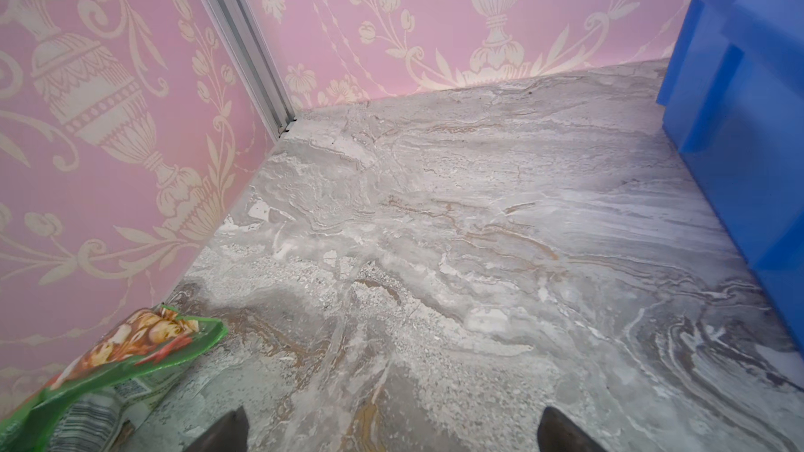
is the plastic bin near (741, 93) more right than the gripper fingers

yes

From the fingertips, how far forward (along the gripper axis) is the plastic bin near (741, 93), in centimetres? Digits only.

11.4

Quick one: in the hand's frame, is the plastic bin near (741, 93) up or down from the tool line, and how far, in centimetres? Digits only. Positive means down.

-8.7

